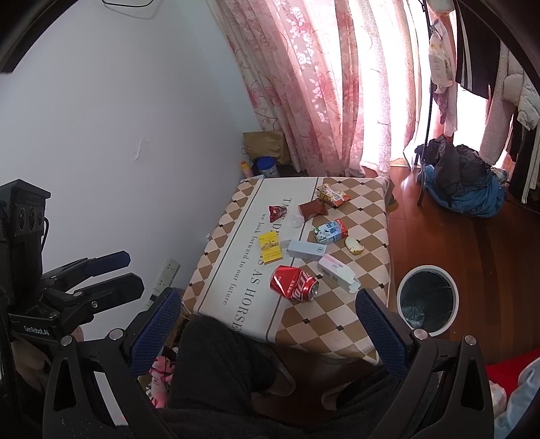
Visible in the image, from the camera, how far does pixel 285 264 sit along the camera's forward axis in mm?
565

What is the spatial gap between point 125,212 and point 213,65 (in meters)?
1.04

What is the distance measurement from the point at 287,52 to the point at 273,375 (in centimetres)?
131.6

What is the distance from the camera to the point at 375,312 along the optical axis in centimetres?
8.5

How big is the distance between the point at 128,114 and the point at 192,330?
0.84 meters

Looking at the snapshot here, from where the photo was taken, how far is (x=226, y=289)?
57.2 cm

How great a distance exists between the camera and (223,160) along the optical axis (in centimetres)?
123.5

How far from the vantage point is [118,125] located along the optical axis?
590mm

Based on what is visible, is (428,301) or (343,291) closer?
(343,291)

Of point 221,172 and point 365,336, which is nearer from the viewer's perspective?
point 365,336

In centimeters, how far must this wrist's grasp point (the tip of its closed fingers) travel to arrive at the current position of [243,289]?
45.1

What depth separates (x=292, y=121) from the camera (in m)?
0.99

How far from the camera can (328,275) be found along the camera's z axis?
487 mm

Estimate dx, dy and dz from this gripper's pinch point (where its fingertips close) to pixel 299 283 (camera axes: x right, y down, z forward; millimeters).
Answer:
(69, 89, 335)

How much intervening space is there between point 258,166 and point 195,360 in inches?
49.79

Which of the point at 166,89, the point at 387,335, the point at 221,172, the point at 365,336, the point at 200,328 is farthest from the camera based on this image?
the point at 221,172

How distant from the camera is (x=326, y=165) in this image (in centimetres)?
124.4

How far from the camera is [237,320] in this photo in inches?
19.81

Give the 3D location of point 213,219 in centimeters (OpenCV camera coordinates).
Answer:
(-32.5, -5.8, 120.3)

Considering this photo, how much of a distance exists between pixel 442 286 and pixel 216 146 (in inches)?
52.57

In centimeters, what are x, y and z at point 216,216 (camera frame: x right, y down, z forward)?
(-31.3, -7.3, 122.2)

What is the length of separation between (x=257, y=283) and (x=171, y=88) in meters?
0.99

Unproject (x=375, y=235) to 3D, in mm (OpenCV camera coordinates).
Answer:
(295, 18, 523)

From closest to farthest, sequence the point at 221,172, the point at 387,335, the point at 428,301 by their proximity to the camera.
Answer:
the point at 387,335 → the point at 428,301 → the point at 221,172

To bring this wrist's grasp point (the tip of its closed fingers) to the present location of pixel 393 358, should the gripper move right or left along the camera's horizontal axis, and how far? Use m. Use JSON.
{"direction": "right", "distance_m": 0.052}

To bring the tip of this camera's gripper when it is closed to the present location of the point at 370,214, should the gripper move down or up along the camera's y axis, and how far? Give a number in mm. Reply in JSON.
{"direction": "up", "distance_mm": 79}
